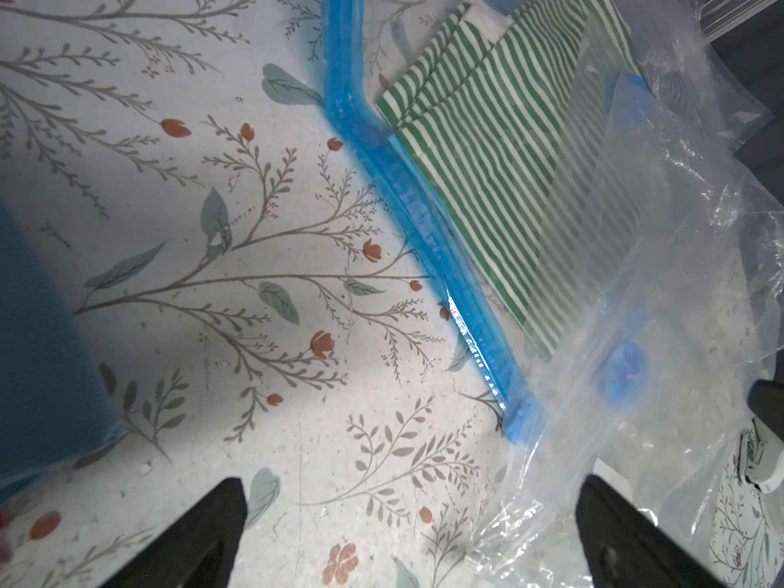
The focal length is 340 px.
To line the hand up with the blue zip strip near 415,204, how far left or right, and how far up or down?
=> Needs 3mm right and 48mm up to point at the blue zip strip near 415,204.
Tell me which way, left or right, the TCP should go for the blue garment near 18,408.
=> Left, judging by the image.
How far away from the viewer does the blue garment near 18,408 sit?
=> The depth is 81mm.
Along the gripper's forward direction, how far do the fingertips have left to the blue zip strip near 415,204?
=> Estimated 130mm.
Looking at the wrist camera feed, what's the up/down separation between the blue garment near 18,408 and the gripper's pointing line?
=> Nudge it 30mm up.
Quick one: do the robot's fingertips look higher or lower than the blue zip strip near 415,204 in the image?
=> In the image, the robot's fingertips appear lower than the blue zip strip near 415,204.
